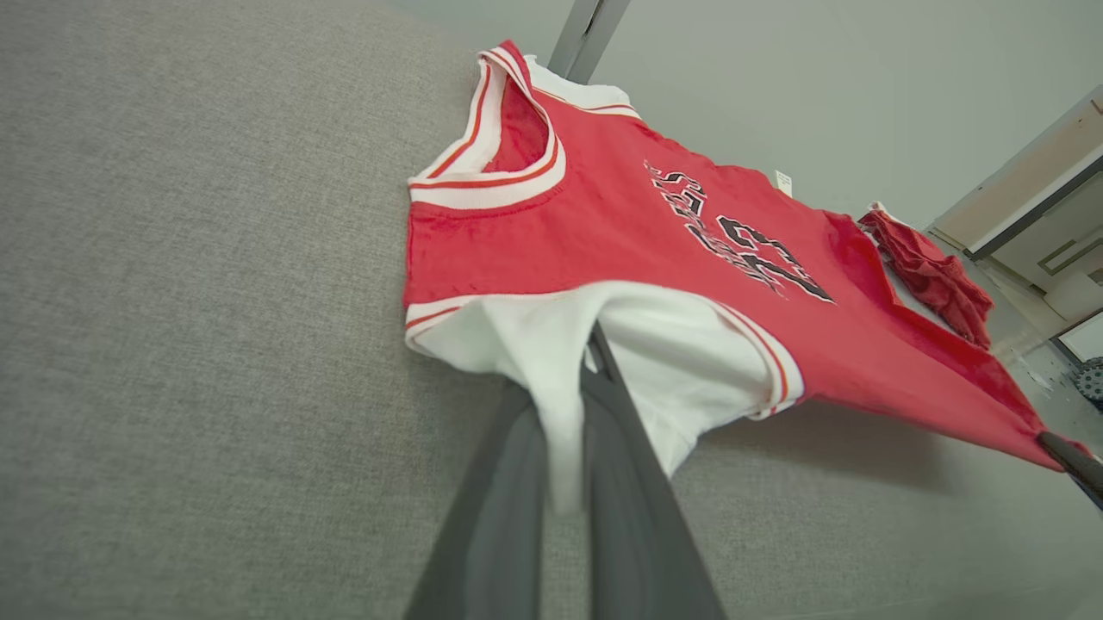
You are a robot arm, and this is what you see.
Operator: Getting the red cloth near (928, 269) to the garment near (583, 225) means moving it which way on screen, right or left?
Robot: Left
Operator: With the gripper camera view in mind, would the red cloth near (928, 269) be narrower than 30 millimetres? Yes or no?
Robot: No
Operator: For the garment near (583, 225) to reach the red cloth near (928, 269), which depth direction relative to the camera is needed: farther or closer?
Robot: Farther
